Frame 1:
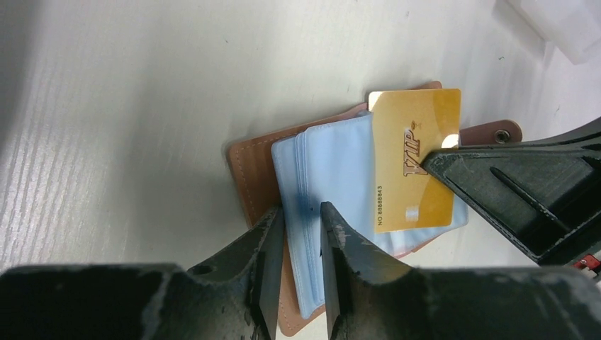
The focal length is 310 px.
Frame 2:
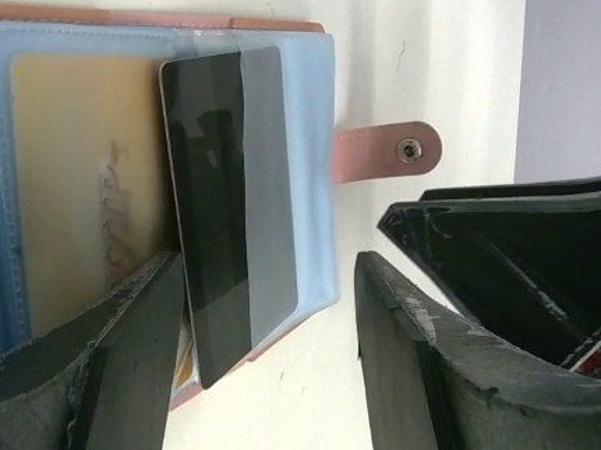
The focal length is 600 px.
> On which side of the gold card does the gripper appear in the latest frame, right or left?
right
